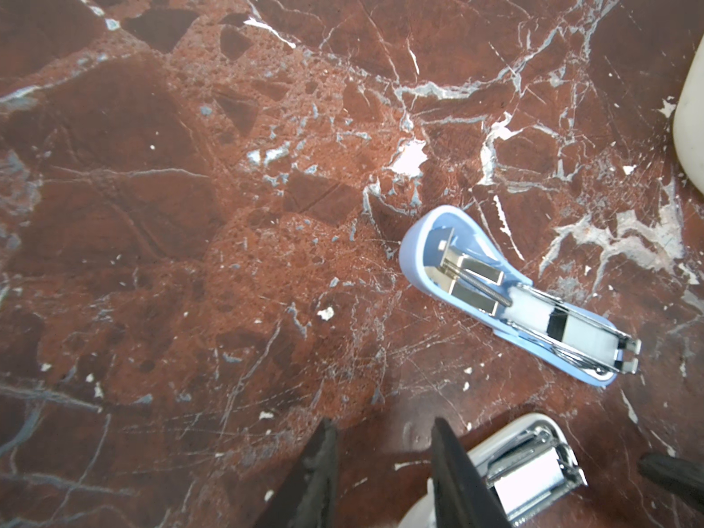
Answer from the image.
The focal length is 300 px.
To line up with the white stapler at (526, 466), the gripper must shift right.
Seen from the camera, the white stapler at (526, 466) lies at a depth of 5 inches.
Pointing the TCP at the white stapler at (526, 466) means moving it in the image down.
